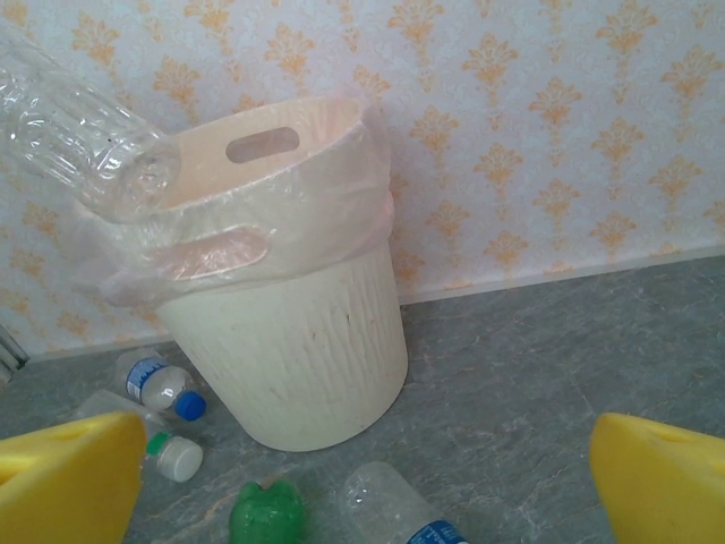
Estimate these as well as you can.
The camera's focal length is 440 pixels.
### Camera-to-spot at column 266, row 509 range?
0.367 m

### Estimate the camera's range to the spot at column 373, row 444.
0.453 m

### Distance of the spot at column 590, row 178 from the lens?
0.559 m

